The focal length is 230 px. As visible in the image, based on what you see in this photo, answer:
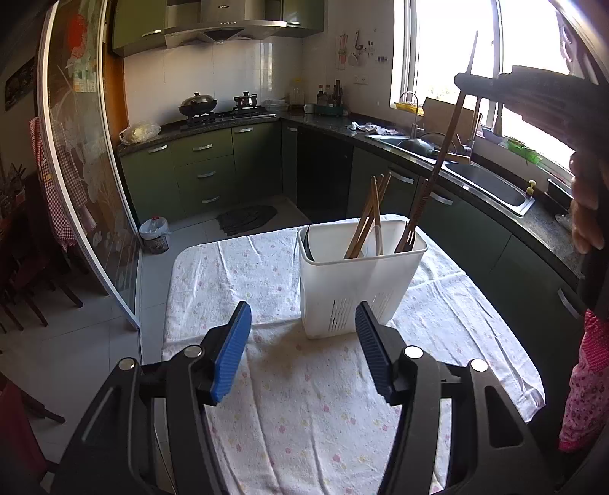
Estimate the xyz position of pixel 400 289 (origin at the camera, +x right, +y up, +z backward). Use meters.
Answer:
(0.125, -0.051, -0.279)

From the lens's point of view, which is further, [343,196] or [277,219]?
[277,219]

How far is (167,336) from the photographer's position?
307 millimetres

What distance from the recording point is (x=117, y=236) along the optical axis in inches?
43.63

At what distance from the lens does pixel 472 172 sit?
868 mm

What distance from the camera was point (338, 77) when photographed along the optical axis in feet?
5.310

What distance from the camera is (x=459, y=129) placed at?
918 mm

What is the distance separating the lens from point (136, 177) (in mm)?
1349

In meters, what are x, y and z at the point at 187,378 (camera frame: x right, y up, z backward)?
(-0.038, -0.043, -0.062)

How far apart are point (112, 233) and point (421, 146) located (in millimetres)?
1711

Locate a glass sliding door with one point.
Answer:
(76, 171)

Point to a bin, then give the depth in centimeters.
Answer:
(155, 234), 145.9 centimeters

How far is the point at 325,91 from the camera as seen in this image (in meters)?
1.700

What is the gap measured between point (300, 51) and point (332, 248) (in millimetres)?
2522

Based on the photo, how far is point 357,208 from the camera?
3.908ft

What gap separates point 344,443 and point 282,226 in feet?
5.489

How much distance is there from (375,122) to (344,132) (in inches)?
22.30

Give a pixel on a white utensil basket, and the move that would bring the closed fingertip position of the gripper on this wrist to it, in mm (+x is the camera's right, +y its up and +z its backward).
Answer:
(357, 281), offset (60, 0, -117)

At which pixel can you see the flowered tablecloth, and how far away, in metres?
(304, 399), 0.253 metres

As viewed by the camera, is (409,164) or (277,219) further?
(277,219)

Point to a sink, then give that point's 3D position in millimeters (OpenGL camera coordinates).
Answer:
(487, 182), at (876, 320, -823)

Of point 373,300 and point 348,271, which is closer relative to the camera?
point 348,271
